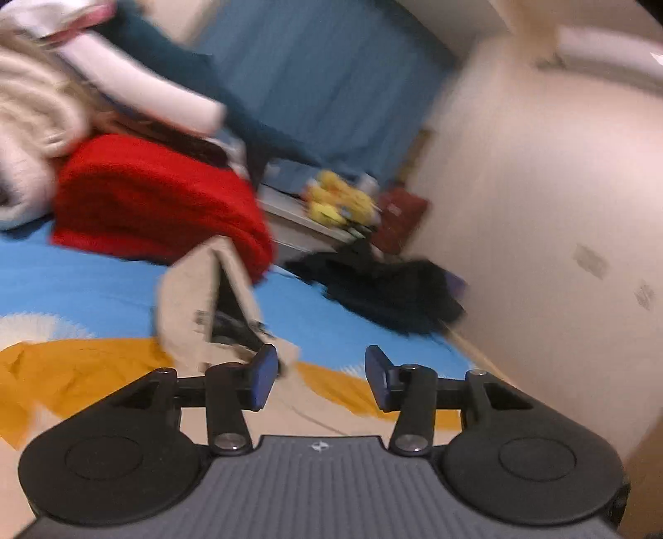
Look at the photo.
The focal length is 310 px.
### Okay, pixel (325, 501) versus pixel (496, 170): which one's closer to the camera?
pixel (325, 501)

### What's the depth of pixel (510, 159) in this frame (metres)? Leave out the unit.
1.55

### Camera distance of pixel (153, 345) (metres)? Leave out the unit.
0.41

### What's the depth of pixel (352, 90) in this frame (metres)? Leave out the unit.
1.86

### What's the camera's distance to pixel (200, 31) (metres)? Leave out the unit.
1.11

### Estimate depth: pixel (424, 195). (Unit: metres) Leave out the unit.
1.71

